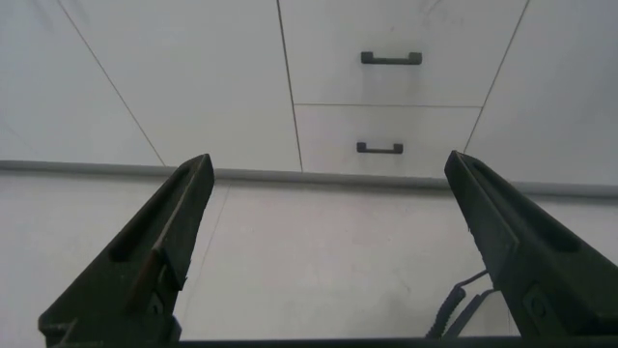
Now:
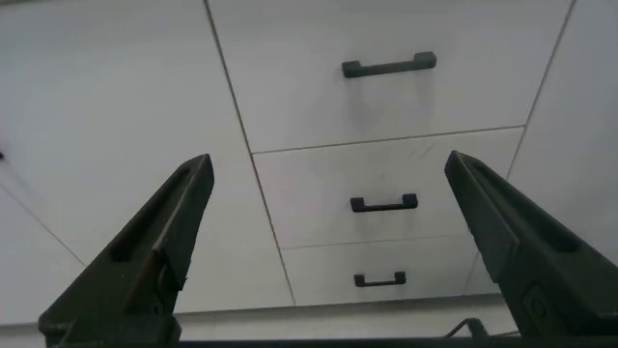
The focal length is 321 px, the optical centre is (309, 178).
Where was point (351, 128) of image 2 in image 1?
out of view
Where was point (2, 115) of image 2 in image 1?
out of view
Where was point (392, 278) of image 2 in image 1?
[392, 150]
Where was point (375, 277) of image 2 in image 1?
[376, 147]
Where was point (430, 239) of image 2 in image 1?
[429, 107]
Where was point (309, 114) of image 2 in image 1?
out of view
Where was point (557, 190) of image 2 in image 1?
[553, 62]
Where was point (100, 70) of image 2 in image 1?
out of view
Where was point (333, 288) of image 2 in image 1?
[339, 156]
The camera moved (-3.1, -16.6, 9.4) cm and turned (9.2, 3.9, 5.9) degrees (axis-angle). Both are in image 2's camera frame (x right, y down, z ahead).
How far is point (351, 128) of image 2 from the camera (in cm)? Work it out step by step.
Match in image 1: out of view, so can't triangulate
Depth: about 41.0 cm
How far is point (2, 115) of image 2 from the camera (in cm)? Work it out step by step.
Match in image 1: out of view, so can't triangulate
Depth: about 38.7 cm
